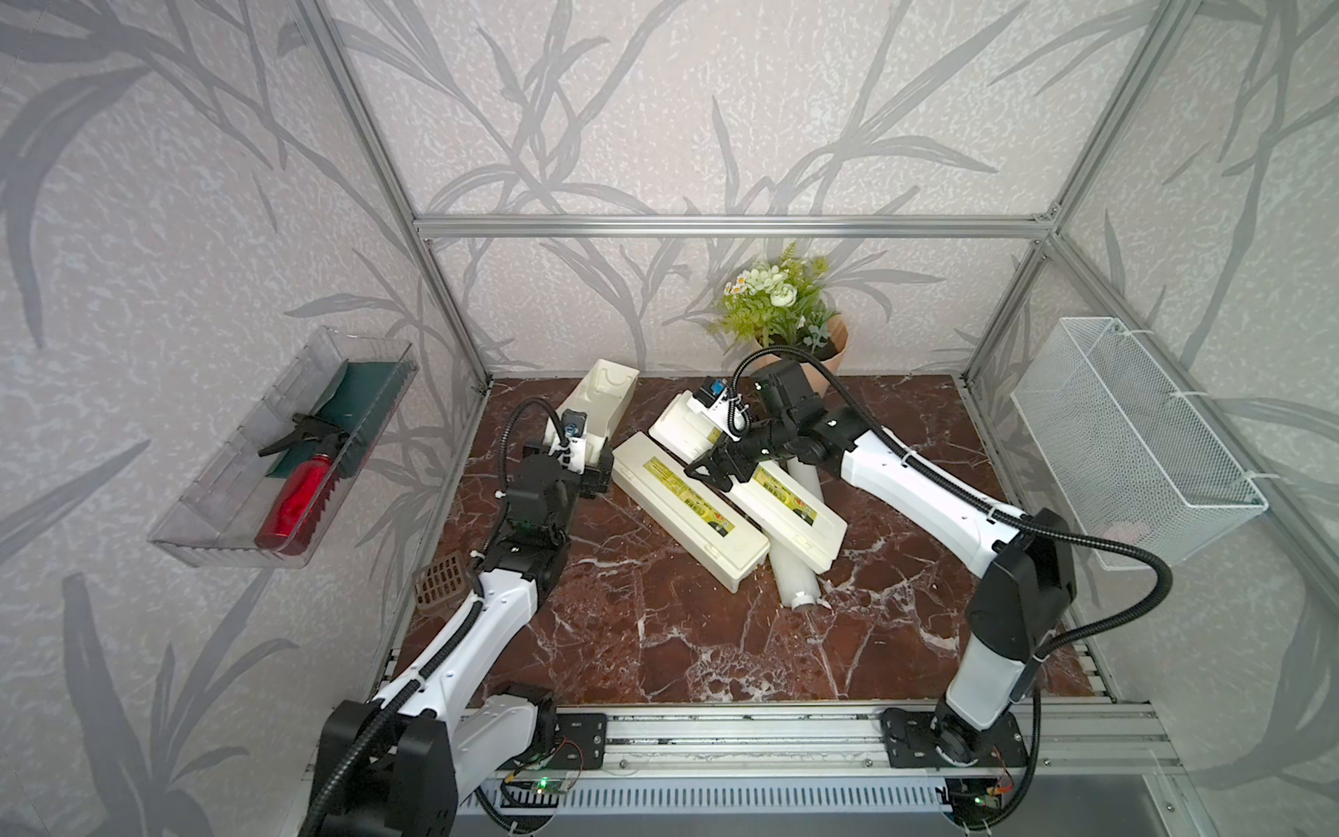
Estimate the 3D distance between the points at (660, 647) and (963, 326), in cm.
94.5
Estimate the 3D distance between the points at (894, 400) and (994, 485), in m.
0.276
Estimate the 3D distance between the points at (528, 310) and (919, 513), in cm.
92.0
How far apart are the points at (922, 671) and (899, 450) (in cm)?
46.8
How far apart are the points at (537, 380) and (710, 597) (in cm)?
66.2
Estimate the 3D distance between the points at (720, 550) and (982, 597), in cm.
44.5
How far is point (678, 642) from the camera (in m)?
0.845
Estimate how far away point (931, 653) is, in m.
0.836
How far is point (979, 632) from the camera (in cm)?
51.1
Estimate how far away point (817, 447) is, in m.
0.592
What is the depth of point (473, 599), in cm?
52.0
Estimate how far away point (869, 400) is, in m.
1.190
